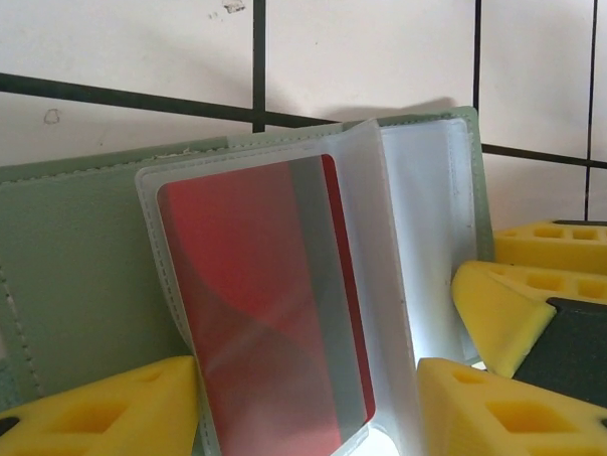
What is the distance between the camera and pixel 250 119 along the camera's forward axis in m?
0.115

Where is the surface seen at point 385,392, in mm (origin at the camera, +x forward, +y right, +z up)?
(128, 27, -53)

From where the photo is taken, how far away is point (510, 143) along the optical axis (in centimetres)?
18.0

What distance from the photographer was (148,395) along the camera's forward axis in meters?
0.072

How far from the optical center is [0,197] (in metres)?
0.084

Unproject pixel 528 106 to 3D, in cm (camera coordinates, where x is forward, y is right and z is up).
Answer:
(18.6, 10.6, 5.7)

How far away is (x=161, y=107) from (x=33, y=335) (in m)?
0.061

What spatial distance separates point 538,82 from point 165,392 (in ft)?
0.677

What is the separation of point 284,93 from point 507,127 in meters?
0.113

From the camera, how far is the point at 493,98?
0.172m

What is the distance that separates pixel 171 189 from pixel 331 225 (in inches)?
1.80

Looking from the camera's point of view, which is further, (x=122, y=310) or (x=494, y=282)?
(x=494, y=282)

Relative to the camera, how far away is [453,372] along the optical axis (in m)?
0.081

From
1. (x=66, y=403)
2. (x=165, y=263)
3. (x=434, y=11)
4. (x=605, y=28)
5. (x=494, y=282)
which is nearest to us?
(x=66, y=403)

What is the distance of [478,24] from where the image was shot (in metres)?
0.165

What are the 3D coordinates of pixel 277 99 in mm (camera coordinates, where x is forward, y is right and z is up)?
(119, -8, 38)

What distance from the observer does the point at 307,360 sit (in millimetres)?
109

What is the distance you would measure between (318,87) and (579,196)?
0.172 metres

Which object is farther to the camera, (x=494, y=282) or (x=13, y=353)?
(x=494, y=282)

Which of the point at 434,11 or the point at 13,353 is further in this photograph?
the point at 434,11

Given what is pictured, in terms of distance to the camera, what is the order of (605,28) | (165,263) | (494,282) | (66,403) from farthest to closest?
1. (605,28)
2. (494,282)
3. (165,263)
4. (66,403)

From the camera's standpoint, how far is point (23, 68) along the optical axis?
0.284 ft

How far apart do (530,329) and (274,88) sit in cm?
10.4
